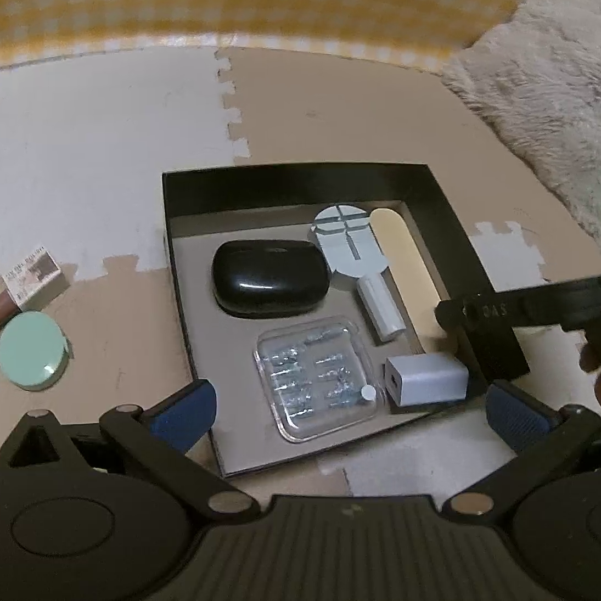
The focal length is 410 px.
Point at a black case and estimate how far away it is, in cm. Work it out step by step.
Location: (268, 277)
Endpoints: (212, 279), (330, 279)
Size in pixels = 330 - 212 = 118 px
Physical size ≈ 8.0 cm
Distance = focal length · physical size / size in pixels = 410 · 8.0 / 118 = 27.8 cm
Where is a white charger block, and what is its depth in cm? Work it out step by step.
Location: (426, 377)
Endpoints: (385, 382), (468, 374)
Size in pixels = √((468 - 385)² + (382 - 374)²) = 83 px
Physical size ≈ 5.6 cm
Distance = focal length · physical size / size in pixels = 410 · 5.6 / 83 = 27.7 cm
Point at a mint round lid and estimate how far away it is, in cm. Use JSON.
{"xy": [35, 352], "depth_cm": 19.7}
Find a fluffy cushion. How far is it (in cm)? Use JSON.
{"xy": [598, 106], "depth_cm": 40.0}
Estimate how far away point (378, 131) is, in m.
0.43
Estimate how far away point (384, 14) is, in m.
0.44
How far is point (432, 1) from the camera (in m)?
0.43
